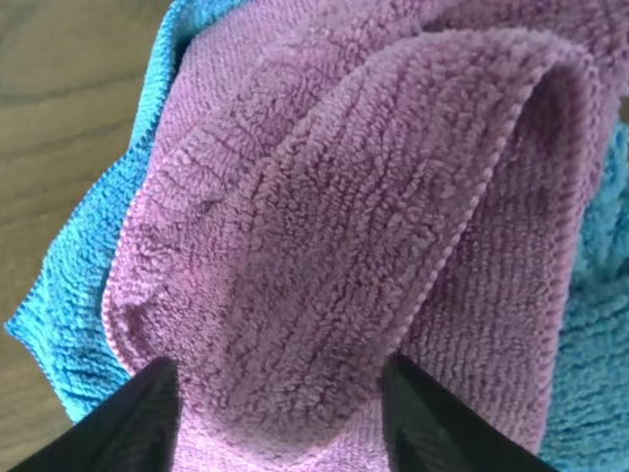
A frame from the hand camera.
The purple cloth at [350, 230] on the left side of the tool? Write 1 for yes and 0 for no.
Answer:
0
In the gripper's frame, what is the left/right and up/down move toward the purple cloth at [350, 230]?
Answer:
Right: 16 millimetres, up: 34 millimetres.
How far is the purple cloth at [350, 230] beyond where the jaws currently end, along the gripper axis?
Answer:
About 11 millimetres.
